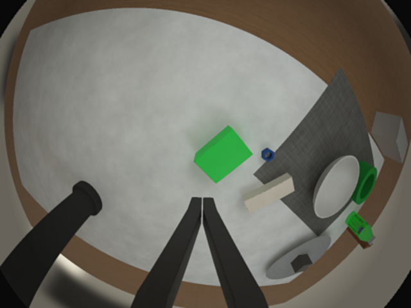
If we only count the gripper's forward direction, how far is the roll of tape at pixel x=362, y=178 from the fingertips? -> 7.2 centimeters
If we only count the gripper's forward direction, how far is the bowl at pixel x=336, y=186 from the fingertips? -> 11.1 centimeters
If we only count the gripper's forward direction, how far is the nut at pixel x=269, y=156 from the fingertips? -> 11.2 centimeters
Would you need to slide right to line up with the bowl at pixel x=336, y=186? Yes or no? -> yes
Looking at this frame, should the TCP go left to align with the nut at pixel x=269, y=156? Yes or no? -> no
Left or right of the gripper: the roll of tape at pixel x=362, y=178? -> right
